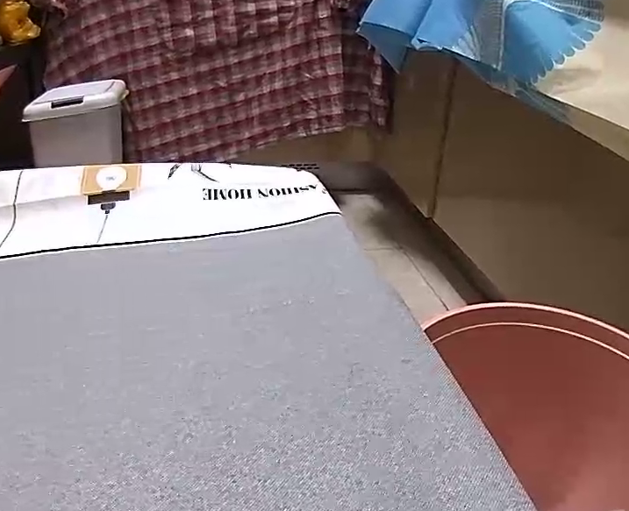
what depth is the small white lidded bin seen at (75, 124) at 955 millimetres
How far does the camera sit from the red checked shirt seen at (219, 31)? 1149 millimetres
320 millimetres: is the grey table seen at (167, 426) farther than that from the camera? no
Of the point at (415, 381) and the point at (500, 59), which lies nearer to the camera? the point at (415, 381)
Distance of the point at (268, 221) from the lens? 452 millimetres
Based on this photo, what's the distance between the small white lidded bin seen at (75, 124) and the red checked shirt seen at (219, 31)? 394 millimetres
